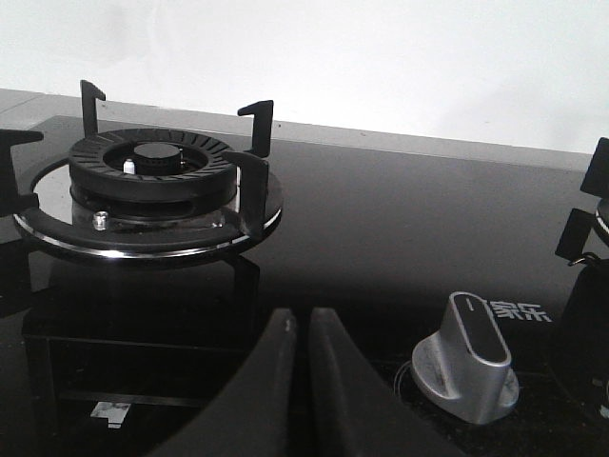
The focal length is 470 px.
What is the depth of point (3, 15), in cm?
52.1
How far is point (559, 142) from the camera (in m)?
0.604
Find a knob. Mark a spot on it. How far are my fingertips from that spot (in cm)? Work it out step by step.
Where the fingertips would meet: pixel (303, 342), depth ≈ 11.6 cm
Knob: pixel (466, 357), depth ≈ 17.9 cm
Forward = object depth - fingertip depth = 17.9 - 11.6 = 6.3 cm
Right of the fingertips ≈ 6.1 cm
Down from the fingertips ≈ 2.3 cm
Total distance = sqrt(forward^2 + right^2 + down^2) = sqrt(6.3^2 + 6.1^2 + 2.3^2) = 9.1 cm
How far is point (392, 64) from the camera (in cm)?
55.5
